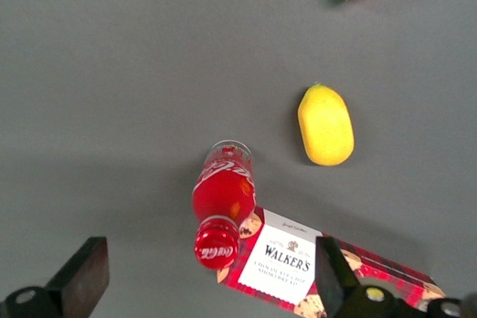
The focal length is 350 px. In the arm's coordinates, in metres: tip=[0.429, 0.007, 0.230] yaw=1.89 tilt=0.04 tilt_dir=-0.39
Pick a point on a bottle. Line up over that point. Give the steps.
Bottle: pixel (224, 199)
Spot straight below the gripper: (227, 136)
Error right in the image ≈ 0.002 m
Error up in the image ≈ -0.019 m
Image right, in the arm's axes = (cos(yaw), sin(yaw)) = (cos(1.89), sin(1.89)) = (-0.314, 0.949)
Image up, in the arm's axes = (-sin(yaw), cos(yaw)) = (-0.949, -0.314)
Move = error right * image right + error up * image up = 0.002 * (-0.314, 0.949) + (-0.019) * (-0.949, -0.314) = (0.017, 0.008) m
Target = tip + move = (0.429, 0.007) + (0.017, 0.008) = (0.446, 0.015) m
Distance to move = sqrt(0.017^2 + 0.008^2) = 0.019 m
Lined up before moving (within 0.02 m)? 0.019 < 0.02, so yes
